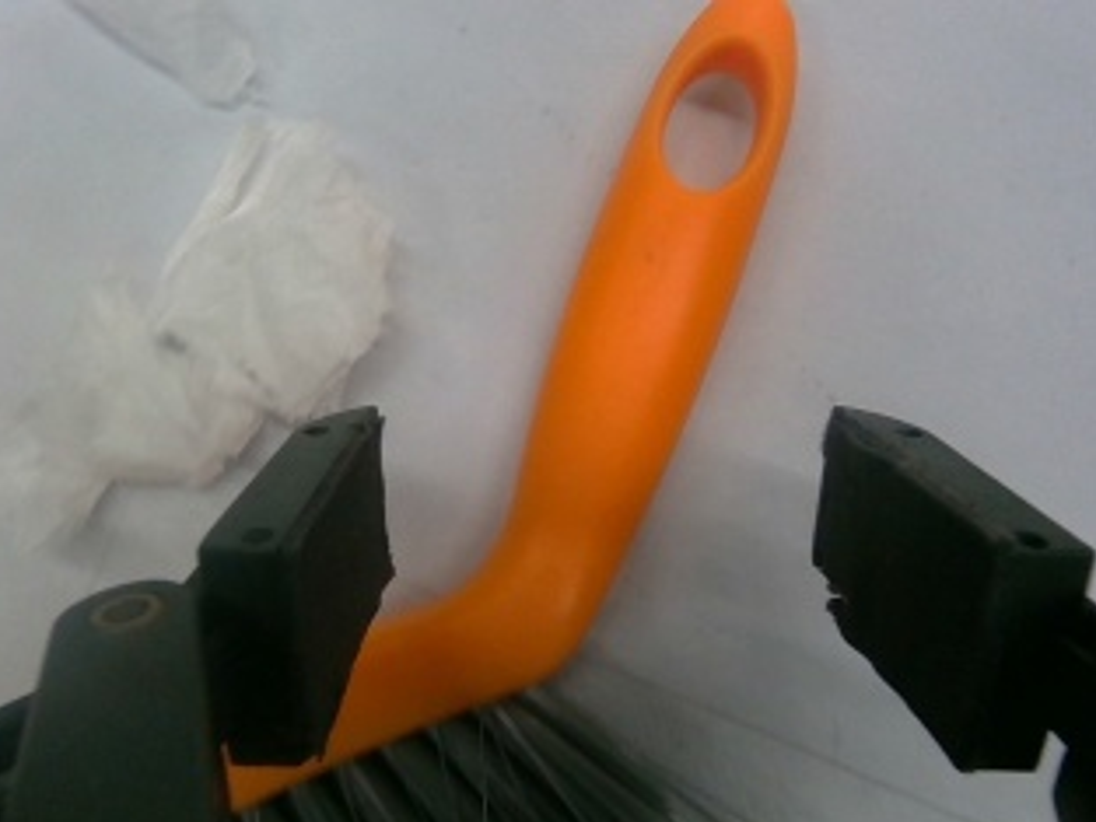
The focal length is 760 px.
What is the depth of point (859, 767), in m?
0.126
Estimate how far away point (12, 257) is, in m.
0.139
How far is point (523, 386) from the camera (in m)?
0.133
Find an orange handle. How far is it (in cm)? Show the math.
Pixel: (456, 655)
Edges: (383, 742), (794, 75)
Apparent size = sqrt((794 - 383)^2 + (742 - 75)^2) = 783 px
Real size ≈ 12.6 cm
Distance from the camera = focal length * real size / apparent size = 760 * 12.6 / 783 = 12.2 cm
